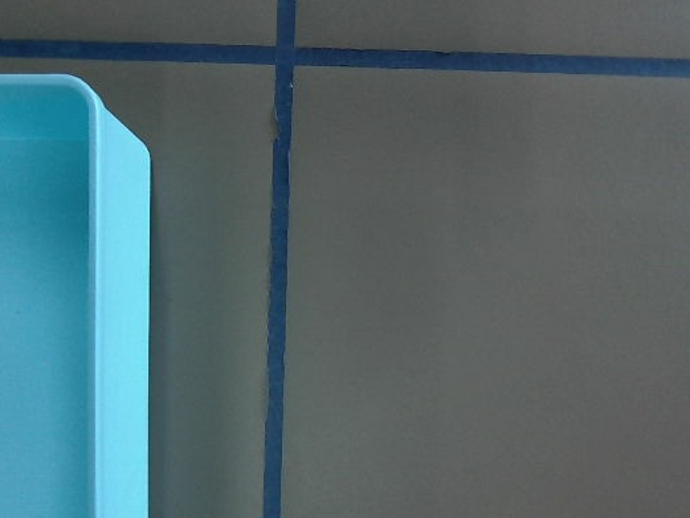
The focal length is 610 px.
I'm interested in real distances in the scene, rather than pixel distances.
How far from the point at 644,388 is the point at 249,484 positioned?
0.789 feet

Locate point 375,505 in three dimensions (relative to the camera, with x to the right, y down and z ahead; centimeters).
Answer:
(1.8, 14.6, 36.2)

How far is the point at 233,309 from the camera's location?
14.04 inches

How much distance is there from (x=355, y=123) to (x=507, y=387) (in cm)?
17.9

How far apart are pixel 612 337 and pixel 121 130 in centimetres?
29.4

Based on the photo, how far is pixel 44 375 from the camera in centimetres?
35.1

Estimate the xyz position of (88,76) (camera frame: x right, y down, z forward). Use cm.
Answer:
(-14.8, -10.5, 35.1)

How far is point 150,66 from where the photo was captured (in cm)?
35.2

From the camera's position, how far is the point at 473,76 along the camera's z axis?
357mm

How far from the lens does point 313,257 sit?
0.357 m

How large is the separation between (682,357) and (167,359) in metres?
0.304

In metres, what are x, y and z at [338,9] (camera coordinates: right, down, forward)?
(-0.004, -0.143, 0.354)

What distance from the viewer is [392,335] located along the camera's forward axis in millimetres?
360

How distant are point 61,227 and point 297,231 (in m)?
0.135

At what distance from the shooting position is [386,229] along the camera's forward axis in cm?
35.8

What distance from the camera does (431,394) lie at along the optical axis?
361 millimetres

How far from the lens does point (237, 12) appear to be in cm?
35.2

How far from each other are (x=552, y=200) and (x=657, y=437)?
0.155 metres
